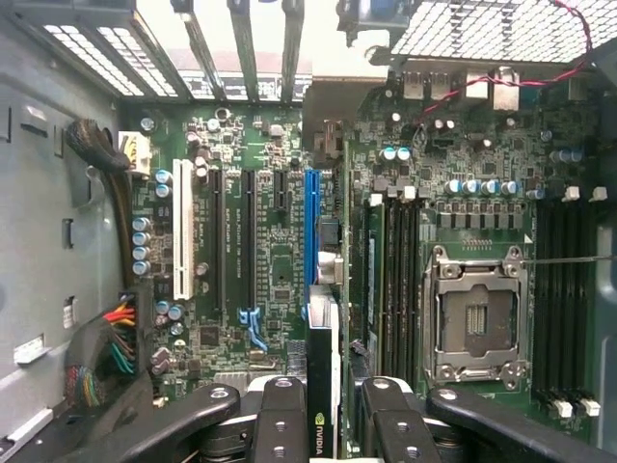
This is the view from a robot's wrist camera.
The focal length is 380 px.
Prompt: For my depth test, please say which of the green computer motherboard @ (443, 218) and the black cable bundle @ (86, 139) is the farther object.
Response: The green computer motherboard.

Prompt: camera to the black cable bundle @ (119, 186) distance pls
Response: About 22.6 cm.

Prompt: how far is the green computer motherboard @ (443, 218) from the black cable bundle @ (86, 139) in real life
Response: About 21.3 cm.

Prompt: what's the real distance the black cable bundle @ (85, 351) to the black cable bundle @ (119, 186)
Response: About 9.7 cm.

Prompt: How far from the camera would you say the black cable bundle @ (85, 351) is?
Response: About 17.9 cm.

